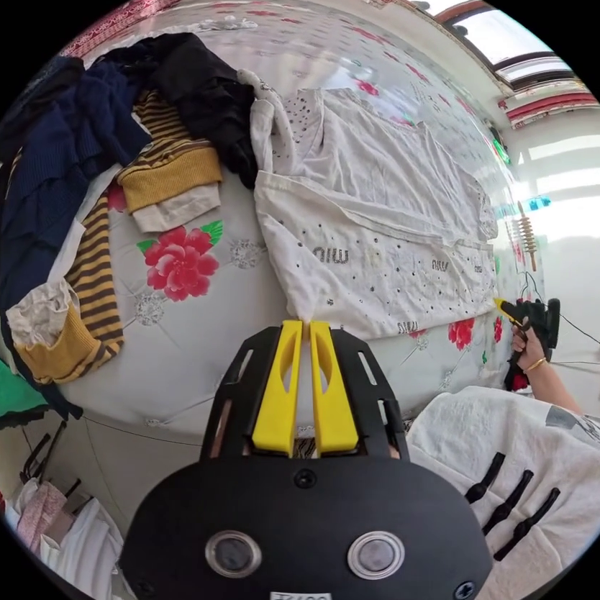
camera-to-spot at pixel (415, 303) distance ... 30.8 centimeters
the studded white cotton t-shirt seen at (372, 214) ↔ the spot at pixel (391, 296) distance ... 13.0 centimeters
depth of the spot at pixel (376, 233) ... 29.0 centimeters
